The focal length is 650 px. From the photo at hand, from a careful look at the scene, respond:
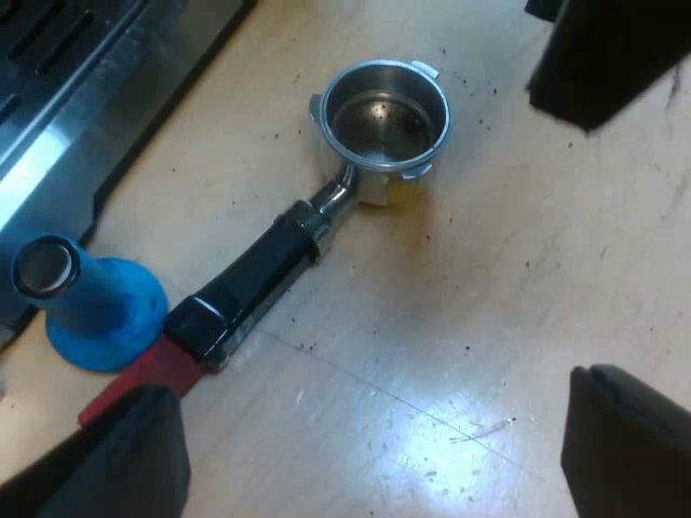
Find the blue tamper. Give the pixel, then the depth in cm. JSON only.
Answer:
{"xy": [92, 308], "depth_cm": 24.9}

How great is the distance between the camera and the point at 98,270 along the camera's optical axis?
0.808 ft

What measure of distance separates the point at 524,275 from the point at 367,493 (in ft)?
0.395

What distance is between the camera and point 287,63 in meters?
0.340

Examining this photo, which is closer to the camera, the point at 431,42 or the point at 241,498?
the point at 241,498

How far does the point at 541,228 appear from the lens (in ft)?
1.021

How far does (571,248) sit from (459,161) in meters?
0.068

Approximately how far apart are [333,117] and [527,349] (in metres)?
0.137

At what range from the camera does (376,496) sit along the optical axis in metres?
0.270

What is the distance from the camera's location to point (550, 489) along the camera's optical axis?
273 mm

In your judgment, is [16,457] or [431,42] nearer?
[16,457]

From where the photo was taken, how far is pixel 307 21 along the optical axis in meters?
0.348

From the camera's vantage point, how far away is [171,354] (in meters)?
0.277

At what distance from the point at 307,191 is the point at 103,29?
4.36 inches

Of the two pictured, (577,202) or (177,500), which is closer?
(177,500)

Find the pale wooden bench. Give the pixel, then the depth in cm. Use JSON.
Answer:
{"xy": [486, 324], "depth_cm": 29.6}

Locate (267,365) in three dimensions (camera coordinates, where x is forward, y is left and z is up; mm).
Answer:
(288, 38, -40)

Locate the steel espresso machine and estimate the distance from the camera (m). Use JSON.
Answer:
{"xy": [65, 97], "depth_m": 0.267}

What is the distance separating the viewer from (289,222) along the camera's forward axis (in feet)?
0.941

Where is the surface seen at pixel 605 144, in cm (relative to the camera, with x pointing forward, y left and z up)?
(32.7, -12.4, 6.5)
